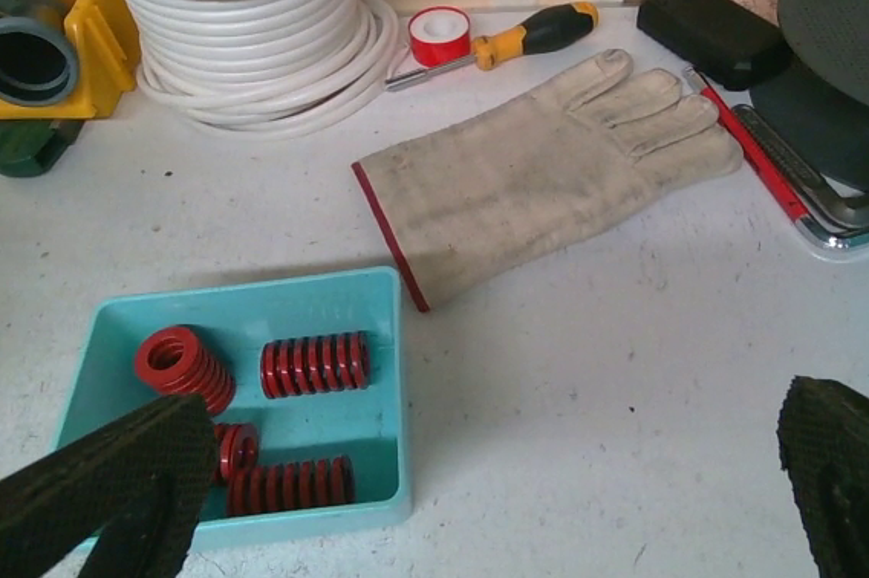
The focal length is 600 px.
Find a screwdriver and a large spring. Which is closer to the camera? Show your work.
Screwdriver: at (556, 26), depth ≈ 47.2 cm
Large spring: at (280, 488), depth ≈ 26.6 cm
Comparison: 26.6 < 47.2
Closer: large spring
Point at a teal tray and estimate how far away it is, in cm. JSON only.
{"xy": [358, 424], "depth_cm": 30.8}
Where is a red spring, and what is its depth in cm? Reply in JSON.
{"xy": [172, 363], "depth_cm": 29.5}
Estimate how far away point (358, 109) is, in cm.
45.5
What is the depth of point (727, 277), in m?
0.356
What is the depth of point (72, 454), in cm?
7.0
